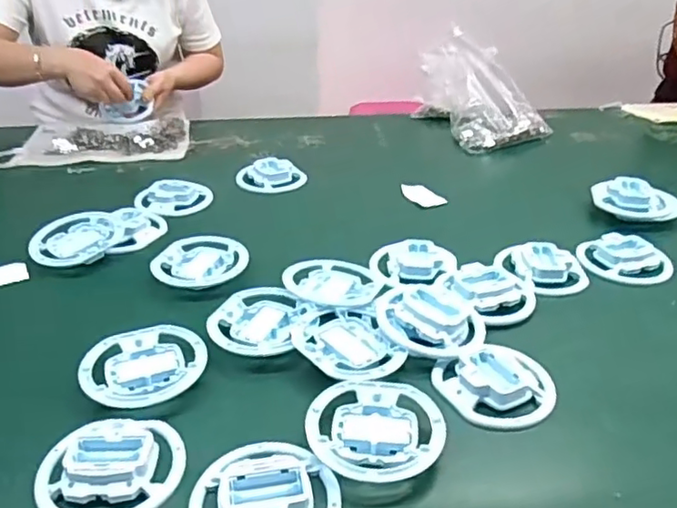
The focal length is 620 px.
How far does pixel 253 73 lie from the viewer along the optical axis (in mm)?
2182

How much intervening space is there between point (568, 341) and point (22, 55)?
41.65 inches

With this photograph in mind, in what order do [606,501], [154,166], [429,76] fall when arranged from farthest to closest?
[429,76] → [154,166] → [606,501]

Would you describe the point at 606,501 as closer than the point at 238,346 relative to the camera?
Yes

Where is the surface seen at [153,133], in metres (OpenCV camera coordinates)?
(-0.329, -0.214, 1.102)

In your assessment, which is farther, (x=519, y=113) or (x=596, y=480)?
(x=519, y=113)

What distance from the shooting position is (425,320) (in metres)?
0.596

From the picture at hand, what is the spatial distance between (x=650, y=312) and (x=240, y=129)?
0.868 m

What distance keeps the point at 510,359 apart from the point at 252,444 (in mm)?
247

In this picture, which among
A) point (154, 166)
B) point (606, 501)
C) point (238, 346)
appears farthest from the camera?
point (154, 166)

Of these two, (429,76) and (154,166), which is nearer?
(154,166)

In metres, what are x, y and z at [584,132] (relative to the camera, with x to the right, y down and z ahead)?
(0.476, -0.235, 1.198)

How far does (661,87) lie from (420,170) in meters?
0.990

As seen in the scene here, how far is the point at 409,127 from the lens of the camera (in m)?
1.238

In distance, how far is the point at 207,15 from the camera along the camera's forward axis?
4.767 ft

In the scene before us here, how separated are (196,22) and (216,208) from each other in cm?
72.2

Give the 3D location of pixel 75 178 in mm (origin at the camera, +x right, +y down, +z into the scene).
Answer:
(-437, -125, 1029)

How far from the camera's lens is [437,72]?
3.893 ft

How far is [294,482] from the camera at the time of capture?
443 millimetres

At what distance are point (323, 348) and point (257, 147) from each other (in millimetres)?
626

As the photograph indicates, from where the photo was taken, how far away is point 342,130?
122.7 cm

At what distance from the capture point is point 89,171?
3.413 feet

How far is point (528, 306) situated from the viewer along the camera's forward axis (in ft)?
2.192
